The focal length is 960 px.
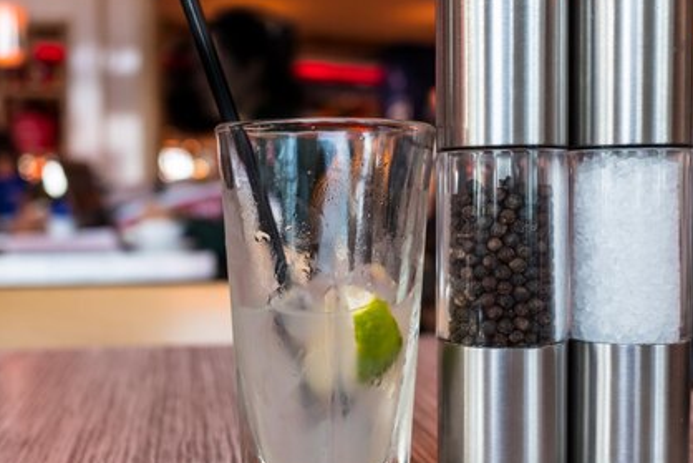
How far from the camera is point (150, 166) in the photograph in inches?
260

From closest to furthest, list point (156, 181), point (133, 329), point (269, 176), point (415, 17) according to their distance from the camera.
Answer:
point (269, 176) < point (133, 329) < point (156, 181) < point (415, 17)

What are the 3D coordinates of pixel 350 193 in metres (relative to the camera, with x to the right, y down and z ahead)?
(0.00, -0.02, 0.45)

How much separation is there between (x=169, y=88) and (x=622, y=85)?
8.46 meters

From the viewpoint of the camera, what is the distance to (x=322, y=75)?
415 inches

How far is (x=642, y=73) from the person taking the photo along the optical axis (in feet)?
1.54

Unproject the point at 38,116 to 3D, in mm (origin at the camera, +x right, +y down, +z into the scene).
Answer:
(-2186, -814, 6728)

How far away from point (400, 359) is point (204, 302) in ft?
2.69

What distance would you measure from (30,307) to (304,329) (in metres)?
0.89

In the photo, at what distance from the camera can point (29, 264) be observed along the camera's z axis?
2129mm

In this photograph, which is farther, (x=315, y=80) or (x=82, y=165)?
(x=315, y=80)

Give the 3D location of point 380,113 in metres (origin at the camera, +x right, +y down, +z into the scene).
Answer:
(0.37, -1.29, 10.58)

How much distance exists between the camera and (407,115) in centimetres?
1026

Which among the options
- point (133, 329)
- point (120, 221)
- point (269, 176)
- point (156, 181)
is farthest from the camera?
point (156, 181)

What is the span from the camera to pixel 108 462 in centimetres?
59

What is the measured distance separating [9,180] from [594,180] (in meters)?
4.96

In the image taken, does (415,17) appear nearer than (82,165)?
No

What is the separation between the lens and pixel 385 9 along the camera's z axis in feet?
28.3

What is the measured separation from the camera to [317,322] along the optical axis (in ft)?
1.49

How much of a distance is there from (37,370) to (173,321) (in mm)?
379

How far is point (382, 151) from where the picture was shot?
0.45m

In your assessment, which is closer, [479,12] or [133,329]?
[479,12]

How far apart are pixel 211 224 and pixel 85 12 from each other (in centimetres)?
453
